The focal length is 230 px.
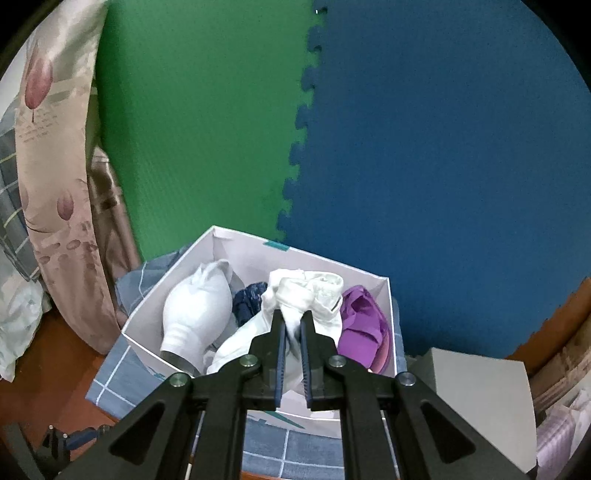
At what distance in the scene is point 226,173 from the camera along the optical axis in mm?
445

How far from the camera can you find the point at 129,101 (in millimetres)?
374

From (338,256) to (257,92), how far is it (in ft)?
1.21

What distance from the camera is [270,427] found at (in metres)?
0.22

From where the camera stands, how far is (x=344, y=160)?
366mm

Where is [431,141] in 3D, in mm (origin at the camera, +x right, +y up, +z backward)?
(235, 189, -292)

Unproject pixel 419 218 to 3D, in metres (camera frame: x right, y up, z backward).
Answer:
(0.245, 0.069, -0.382)

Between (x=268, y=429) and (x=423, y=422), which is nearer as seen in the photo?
(x=423, y=422)

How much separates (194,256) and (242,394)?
0.27m

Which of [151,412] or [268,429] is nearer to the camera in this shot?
[151,412]

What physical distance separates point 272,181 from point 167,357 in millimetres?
363

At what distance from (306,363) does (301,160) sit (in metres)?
0.38

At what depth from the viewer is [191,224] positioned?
0.54m

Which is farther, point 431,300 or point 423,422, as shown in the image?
point 431,300

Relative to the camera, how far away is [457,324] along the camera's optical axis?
19.31 inches

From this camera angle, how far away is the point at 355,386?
61 mm

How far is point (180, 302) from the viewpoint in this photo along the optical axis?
0.22m

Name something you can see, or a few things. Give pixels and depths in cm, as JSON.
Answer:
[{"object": "white garment", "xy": [195, 314], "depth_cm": 21.7}, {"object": "open white shoe box", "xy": [177, 270], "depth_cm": 26.4}]
